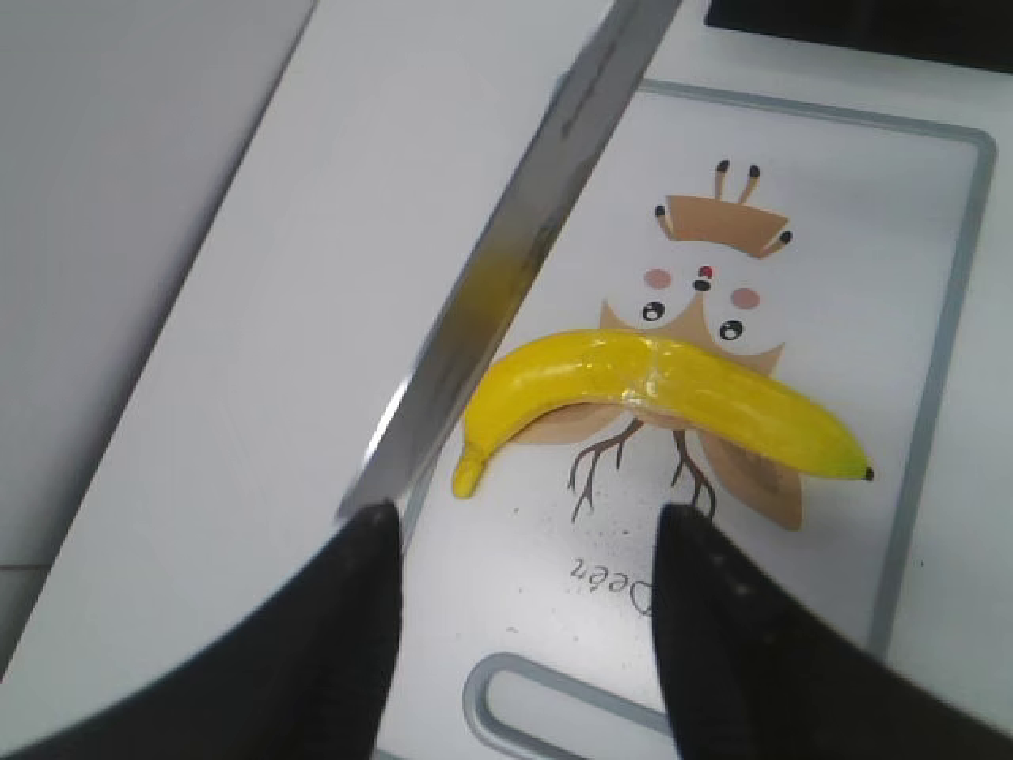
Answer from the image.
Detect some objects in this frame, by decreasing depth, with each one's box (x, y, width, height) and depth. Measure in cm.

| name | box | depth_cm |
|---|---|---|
| white cutting board | [381, 86, 613, 674] | 38.0 |
| yellow banana | [453, 329, 419, 168] | 33.8 |

